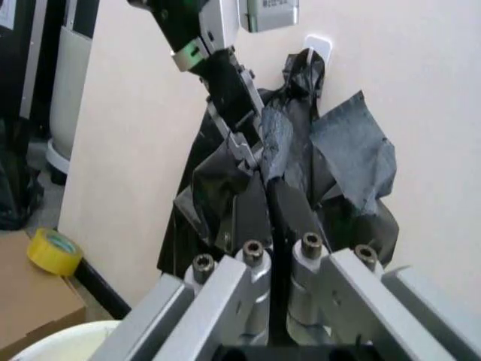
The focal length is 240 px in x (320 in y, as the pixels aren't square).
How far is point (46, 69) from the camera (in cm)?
108.9
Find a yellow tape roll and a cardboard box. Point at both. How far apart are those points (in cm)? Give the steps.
Yellow tape roll: at (55, 251), depth ≈ 61.7 cm
Cardboard box: at (34, 305), depth ≈ 53.0 cm
Offset across the image ≈ 7.3 cm
Depth offset = 61.7 - 53.0 = 8.7 cm
Total distance = √(offset across the image² + depth offset²) = √(7.3² + 8.7²) = 11.4 cm
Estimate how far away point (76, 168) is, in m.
0.722
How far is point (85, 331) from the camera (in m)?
0.293
